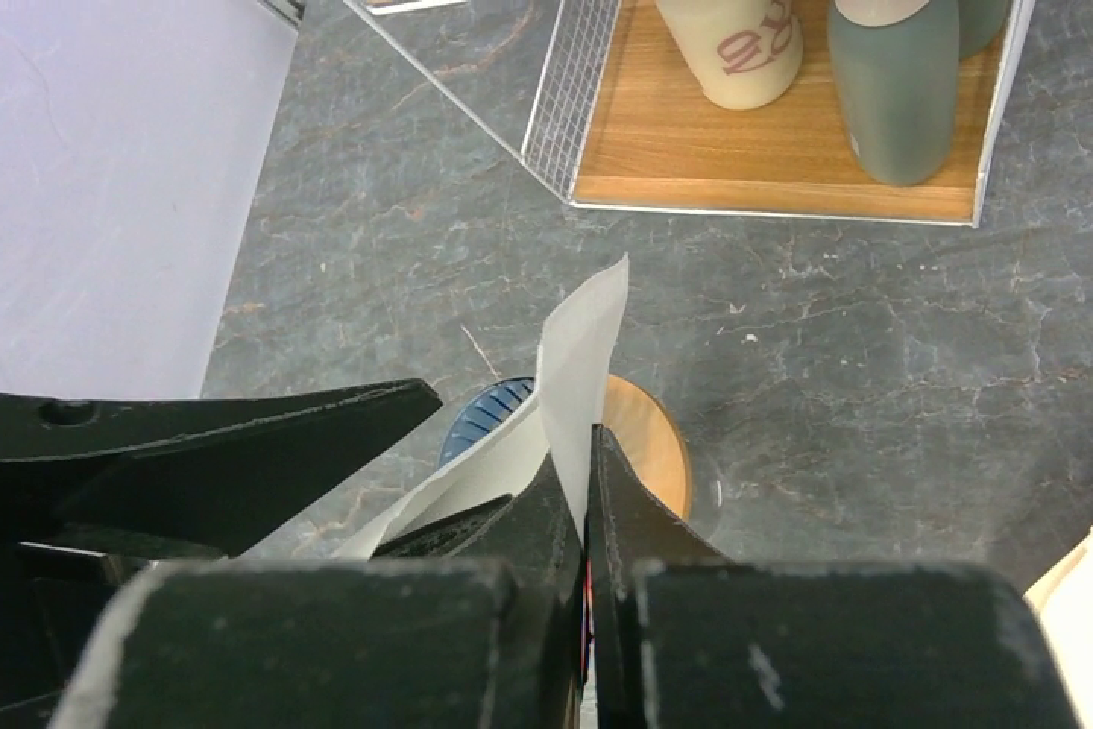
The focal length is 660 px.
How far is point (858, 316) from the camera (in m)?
0.431
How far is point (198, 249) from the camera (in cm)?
76.7
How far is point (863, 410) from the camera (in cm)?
41.9
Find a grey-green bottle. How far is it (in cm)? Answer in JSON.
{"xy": [894, 37], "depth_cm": 30.7}
